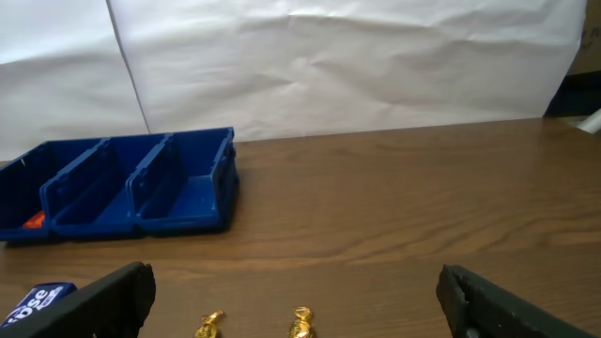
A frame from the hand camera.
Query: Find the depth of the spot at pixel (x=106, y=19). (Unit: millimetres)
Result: 490
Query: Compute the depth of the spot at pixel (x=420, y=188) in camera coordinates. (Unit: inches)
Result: 17.3
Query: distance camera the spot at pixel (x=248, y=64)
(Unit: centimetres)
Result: 53.3
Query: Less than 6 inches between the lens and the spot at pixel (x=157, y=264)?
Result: No
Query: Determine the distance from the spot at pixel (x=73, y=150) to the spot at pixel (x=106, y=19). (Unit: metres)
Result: 0.217
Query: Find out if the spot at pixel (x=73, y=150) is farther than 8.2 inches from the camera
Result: Yes
